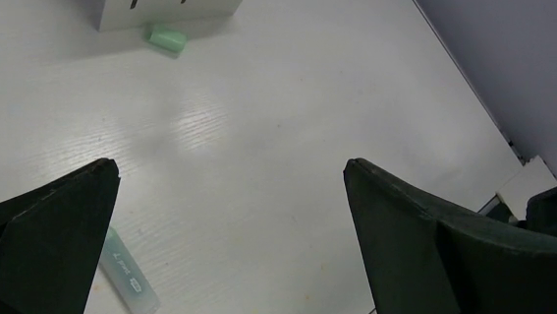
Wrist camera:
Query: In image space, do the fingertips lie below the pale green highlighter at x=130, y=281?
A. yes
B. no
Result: B
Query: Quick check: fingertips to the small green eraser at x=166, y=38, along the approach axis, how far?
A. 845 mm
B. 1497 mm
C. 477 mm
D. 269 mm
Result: D
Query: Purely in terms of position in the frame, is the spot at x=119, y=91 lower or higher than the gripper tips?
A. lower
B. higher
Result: B
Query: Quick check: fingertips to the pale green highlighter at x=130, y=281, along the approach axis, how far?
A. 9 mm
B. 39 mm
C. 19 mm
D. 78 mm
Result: C
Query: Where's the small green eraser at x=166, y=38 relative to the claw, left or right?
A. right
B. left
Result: B
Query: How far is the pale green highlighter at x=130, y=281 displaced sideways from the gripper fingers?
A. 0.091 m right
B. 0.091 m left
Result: B
